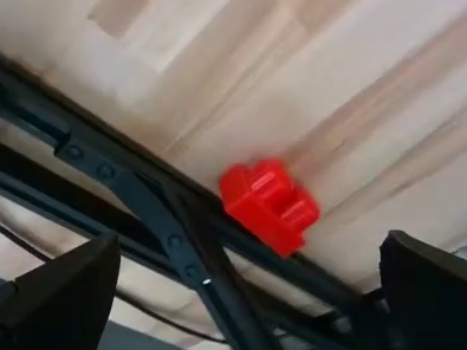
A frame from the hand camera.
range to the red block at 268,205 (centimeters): 23.5
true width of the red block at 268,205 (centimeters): 4.3
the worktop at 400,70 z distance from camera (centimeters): 20.5
